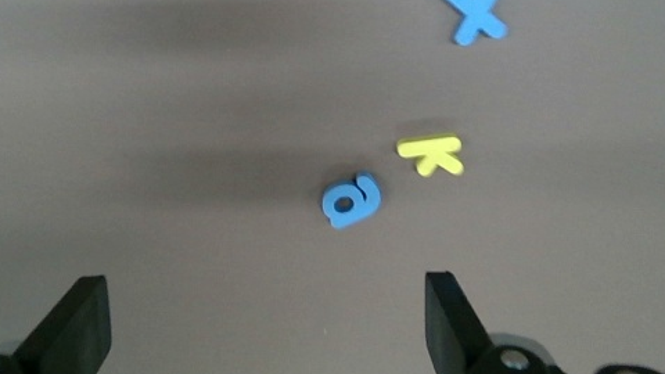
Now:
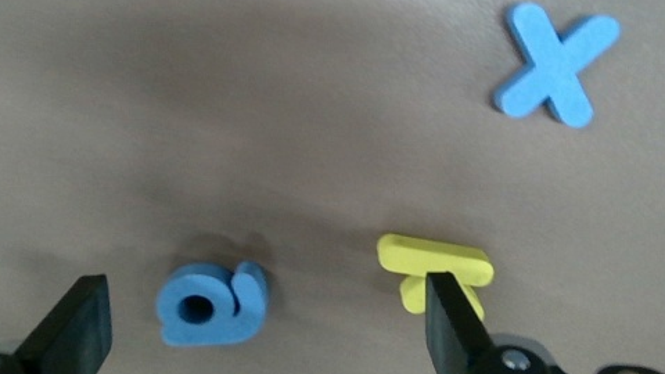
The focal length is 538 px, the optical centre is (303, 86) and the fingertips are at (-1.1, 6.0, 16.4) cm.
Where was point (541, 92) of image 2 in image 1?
[474, 27]
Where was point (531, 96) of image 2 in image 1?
[470, 31]
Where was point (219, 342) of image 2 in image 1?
[362, 217]
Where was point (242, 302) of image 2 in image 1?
[366, 193]
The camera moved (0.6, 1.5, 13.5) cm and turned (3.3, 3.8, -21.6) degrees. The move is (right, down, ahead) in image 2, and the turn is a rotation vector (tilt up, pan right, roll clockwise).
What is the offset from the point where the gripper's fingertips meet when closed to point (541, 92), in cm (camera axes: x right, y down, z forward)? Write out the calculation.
Match in image 1: (474, 27)
Lens distortion: small
Corrected for the turn = (474, 27) rotated by (-3.3, -3.8, 21.6) degrees = (440, 117)
Parallax in x = 440 − 541 = -101 px
Pixels from centre = 440 − 303 = 137 px
Depth = (focal length × move right − pixels from centre × move ahead) / parallax = (538 × 0.6 − 137 × 13.5) / (-101) = (322.8 − 1849.5) / (-101) = -1526.7 / (-101) = 15.1 cm
Right of the camera = (x − centre x) × depth / focal length = (541 − 303) × 15.1 / 538 = 6.7 cm
Down from the camera = (y − centre y) × depth / focal length = (92 − 86) × 15.1 / 538 = 0.2 cm
Offset = (right, down, depth) − fingertips = (6.7, 0.2, 15.1) − (-1.1, 6.0, 16.4) = (7.8, -5.8, -1.3) cm
Between the fingers? no
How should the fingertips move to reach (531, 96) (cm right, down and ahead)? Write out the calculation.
Match in image 1: (470, 31)
Lens distortion: small
Corrected for the turn = (470, 31) rotated by (-3.3, -3.8, 21.6) degrees = (435, 120)
Parallax in x = 435 − 531 = -96 px
Pixels from centre = 435 − 303 = 132 px
Depth = (focal length × move right − pixels from centre × move ahead) / parallax = (538 × 0.6 − 132 × 13.5) / (-96) = (322.8 − 1782) / (-96) = -1459.2 / (-96) = 15.2 cm
Right of the camera = (x − centre x) × depth / focal length = (531 − 303) × 15.2 / 538 = 6.4 cm
Down from the camera = (y − centre y) × depth / focal length = (96 − 86) × 15.2 / 538 = 0.3 cm
Offset = (right, down, depth) − fingertips = (6.4, 0.3, 15.2) − (-1.1, 6.0, 16.4) = (7.5, -5.7, -1.2) cm
Between the fingers? no
